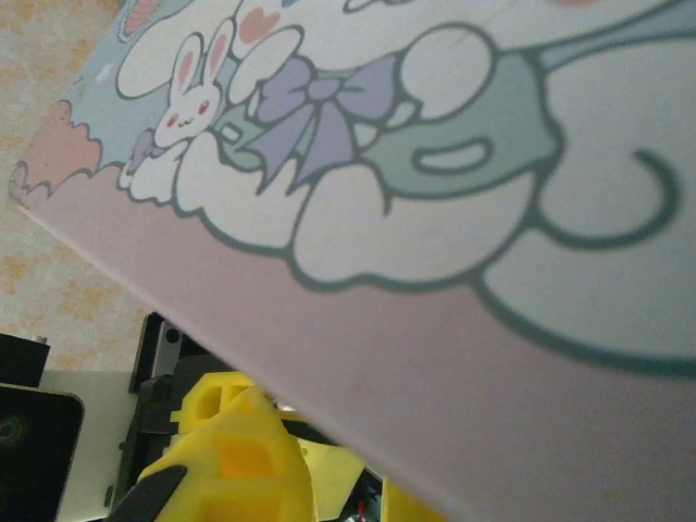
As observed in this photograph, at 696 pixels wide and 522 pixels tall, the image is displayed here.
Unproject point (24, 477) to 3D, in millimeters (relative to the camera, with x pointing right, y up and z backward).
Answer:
(-95, -64, -122)

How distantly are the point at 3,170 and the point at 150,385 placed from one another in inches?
20.13

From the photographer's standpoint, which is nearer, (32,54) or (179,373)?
(179,373)

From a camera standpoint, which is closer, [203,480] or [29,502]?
[203,480]

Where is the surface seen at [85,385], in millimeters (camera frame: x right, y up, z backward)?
(-97, -46, -153)

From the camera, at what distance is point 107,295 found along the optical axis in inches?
23.18

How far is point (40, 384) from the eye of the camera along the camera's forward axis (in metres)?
0.139

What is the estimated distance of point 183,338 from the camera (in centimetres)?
18.1

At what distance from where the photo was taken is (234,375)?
13.9 centimetres

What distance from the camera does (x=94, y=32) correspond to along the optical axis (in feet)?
1.771

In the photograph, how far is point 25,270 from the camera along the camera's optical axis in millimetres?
529

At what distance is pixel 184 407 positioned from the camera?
142 millimetres

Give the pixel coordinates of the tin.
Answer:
(435, 163)

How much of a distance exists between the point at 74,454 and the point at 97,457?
0.052ft

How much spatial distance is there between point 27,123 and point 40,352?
1.681ft

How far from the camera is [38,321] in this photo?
54.4 cm

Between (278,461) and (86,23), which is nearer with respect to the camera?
(278,461)

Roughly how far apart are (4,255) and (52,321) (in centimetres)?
10.0
